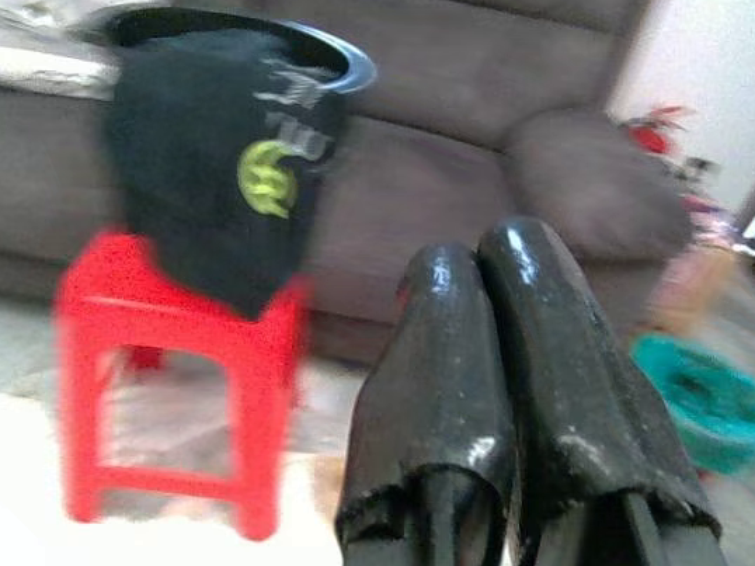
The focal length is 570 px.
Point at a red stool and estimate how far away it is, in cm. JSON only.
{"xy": [115, 302], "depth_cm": 68.4}
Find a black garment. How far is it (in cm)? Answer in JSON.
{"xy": [222, 131], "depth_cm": 52.2}
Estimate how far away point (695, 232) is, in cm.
97.6
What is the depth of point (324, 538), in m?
0.96
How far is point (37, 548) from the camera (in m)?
0.85
